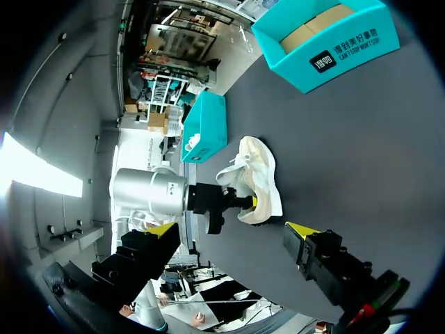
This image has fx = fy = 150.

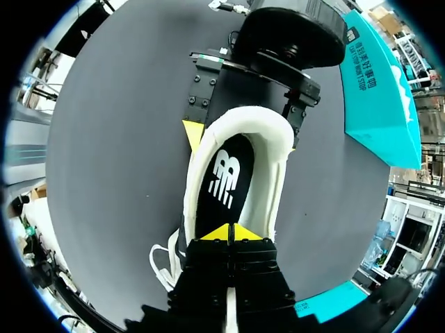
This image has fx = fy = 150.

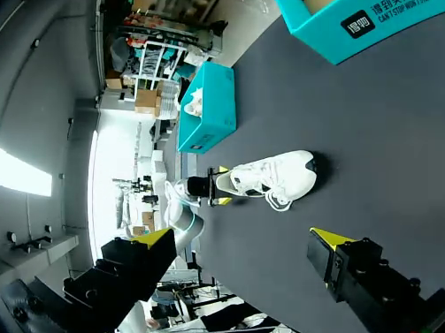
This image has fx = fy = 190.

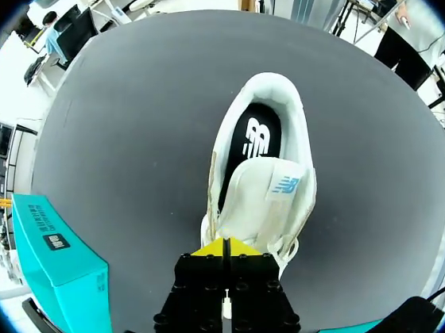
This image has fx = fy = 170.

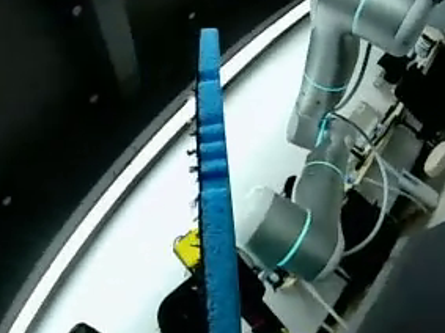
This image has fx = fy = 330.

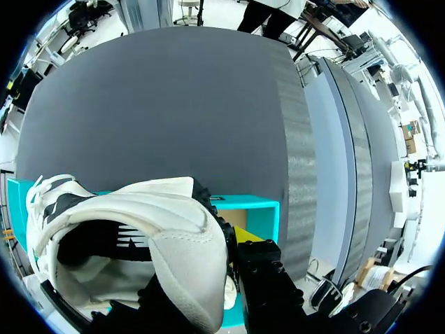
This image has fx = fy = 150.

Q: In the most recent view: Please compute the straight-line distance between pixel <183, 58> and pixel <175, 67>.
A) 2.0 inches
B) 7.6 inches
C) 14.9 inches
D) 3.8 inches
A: A
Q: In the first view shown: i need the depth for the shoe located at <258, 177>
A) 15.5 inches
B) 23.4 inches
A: A
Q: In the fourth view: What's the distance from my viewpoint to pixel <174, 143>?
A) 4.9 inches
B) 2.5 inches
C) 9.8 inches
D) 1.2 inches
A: C
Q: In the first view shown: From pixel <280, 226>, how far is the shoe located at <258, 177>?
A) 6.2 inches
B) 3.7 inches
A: A
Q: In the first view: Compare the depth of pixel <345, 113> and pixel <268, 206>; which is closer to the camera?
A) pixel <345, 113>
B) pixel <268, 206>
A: A
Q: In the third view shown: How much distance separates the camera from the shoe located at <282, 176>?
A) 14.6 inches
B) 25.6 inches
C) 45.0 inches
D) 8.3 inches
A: A
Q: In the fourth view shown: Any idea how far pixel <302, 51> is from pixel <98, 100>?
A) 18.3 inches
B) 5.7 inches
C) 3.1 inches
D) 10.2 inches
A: A
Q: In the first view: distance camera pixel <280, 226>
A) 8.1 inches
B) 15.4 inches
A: B
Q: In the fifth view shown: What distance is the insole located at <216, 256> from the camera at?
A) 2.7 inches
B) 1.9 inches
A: A
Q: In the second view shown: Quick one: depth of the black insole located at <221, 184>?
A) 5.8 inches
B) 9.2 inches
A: A
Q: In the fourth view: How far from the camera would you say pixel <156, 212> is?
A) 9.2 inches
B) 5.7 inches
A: A
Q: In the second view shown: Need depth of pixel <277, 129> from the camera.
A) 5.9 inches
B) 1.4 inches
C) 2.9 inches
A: C
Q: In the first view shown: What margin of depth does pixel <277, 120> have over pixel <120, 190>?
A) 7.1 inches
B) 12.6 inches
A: A
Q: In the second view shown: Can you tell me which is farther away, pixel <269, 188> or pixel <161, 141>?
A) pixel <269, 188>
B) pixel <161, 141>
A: B
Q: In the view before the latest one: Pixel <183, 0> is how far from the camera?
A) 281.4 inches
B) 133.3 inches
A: B
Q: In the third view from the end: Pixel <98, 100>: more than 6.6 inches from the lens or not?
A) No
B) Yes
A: B
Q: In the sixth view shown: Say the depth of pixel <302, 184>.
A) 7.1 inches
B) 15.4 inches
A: B
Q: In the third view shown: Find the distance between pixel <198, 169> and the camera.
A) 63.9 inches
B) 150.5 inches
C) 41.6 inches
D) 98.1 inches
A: C
